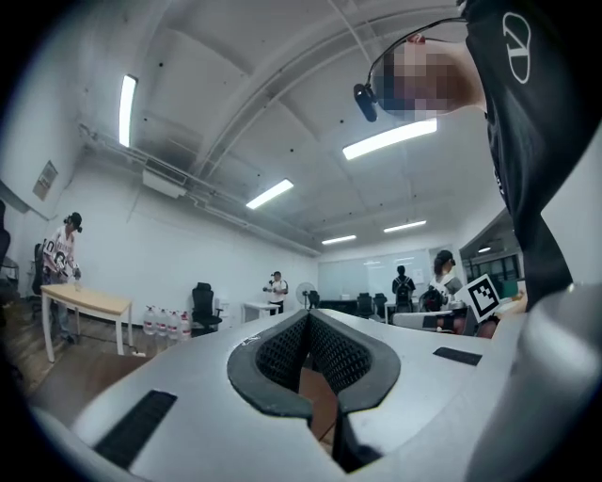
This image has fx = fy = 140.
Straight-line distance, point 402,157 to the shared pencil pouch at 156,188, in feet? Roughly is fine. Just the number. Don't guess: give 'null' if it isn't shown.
null
black office chair visible? (Y/N)
Y
Locate a fan with one point. Don't guess: give 'null' if it isn't shown.
308,296
Please compute the straight-line distance between point 394,276 and point 184,248. Answer in feet. Roughly is fine. Just the number.
20
